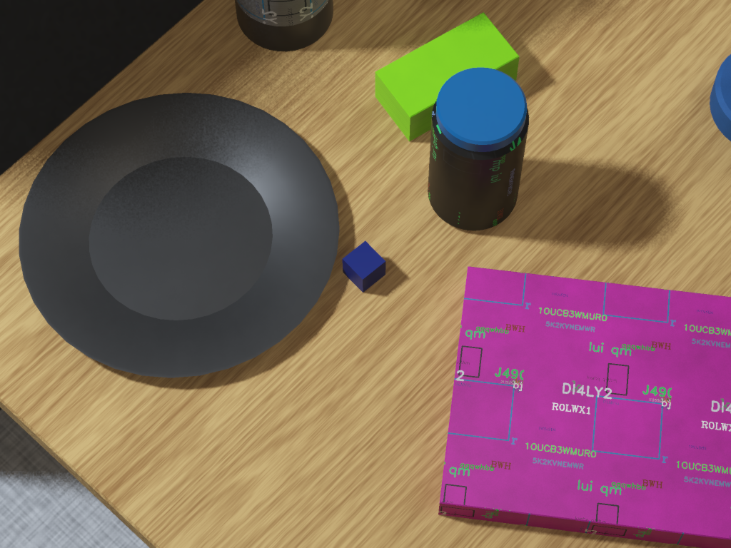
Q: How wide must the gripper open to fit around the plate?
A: ~0.9 ft
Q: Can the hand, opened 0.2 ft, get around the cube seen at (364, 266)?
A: yes
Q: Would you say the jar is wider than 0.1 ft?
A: yes
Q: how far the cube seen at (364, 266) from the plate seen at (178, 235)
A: ~0.5 ft
